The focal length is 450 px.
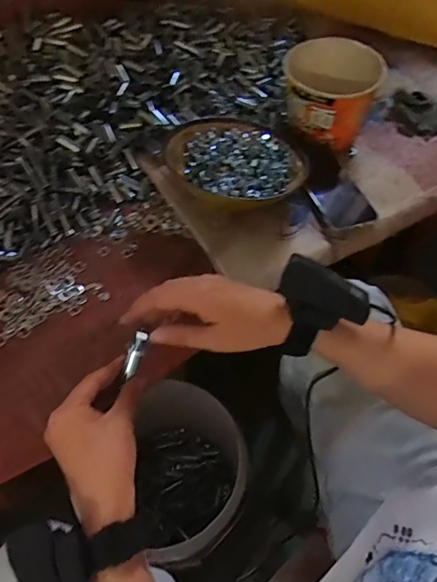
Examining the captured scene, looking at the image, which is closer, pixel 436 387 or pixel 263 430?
pixel 436 387

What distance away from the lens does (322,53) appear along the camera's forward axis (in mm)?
691

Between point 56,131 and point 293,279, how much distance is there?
1.505ft

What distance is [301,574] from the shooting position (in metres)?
0.54

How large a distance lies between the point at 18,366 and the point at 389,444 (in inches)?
15.76

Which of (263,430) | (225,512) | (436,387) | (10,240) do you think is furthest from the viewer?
(263,430)

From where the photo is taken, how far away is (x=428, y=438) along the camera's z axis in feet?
1.43

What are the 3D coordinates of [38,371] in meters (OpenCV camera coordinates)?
(-0.201, 0.090, 0.507)

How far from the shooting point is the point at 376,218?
24.59 inches

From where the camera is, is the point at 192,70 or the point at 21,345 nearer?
the point at 21,345

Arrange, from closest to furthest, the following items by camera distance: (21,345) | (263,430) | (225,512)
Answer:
(21,345) → (225,512) → (263,430)

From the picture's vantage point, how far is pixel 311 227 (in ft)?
2.00

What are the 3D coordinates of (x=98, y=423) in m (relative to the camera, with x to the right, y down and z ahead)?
(-0.093, 0.103, 0.352)

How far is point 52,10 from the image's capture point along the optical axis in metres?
0.75

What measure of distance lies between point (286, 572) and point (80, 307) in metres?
0.41

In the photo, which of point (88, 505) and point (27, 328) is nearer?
point (88, 505)

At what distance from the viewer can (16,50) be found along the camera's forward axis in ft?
2.18

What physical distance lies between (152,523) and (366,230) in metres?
0.61

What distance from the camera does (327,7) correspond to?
1112 mm

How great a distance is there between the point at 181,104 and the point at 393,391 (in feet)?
1.83

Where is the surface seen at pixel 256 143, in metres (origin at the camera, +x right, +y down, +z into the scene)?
(0.054, -0.209, 0.642)

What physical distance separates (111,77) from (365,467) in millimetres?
633

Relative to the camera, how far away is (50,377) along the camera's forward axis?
510 mm
